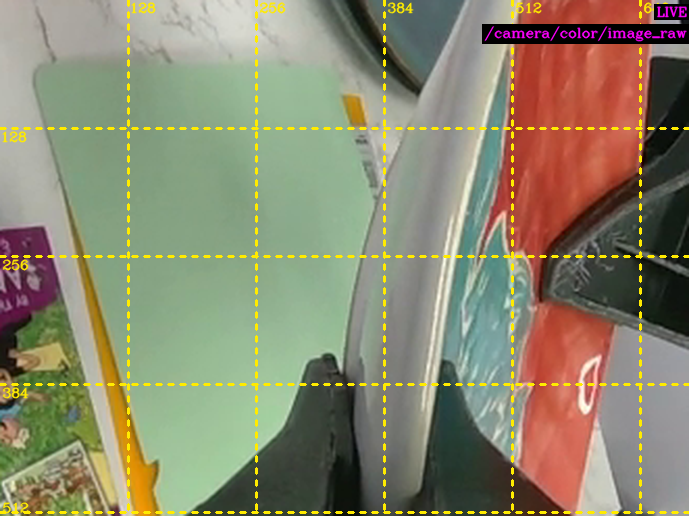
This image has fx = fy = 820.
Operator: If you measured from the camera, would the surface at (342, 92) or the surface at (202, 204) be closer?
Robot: The surface at (202, 204)
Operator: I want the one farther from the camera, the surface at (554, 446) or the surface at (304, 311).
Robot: The surface at (304, 311)
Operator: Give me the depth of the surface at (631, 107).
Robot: 24.1cm
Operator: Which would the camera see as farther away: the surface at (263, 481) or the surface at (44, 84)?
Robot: The surface at (44, 84)
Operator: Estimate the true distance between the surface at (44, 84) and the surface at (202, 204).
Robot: 10.1cm
